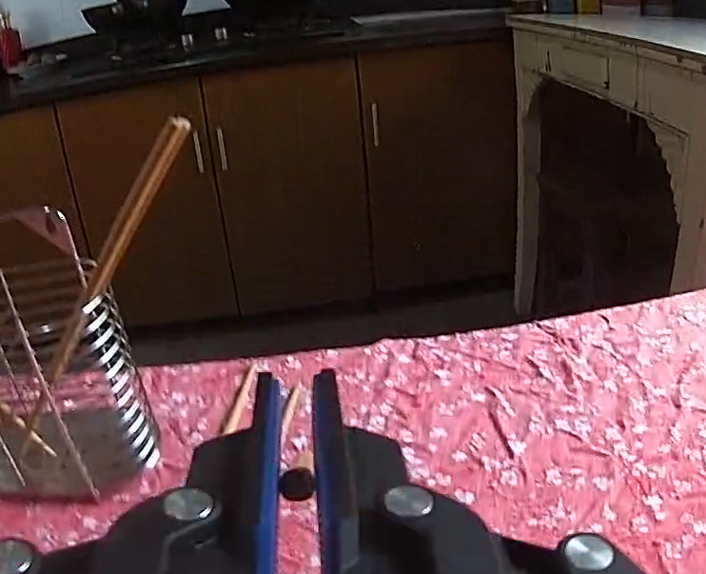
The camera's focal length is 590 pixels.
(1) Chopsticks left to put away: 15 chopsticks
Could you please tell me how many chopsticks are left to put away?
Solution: There are 15 chopsticks left to put away.
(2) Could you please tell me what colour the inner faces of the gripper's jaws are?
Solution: The inner faces of the gripper's jaws are blue.
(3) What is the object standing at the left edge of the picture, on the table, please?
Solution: A metal utensil holder
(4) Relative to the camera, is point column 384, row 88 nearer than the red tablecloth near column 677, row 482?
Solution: no
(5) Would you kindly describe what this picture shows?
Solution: A black gripper reaches over a table with a floral cloth, with chopsticks on it and a metal wire holder to the left, in a kitchen with brown cupboards behind.
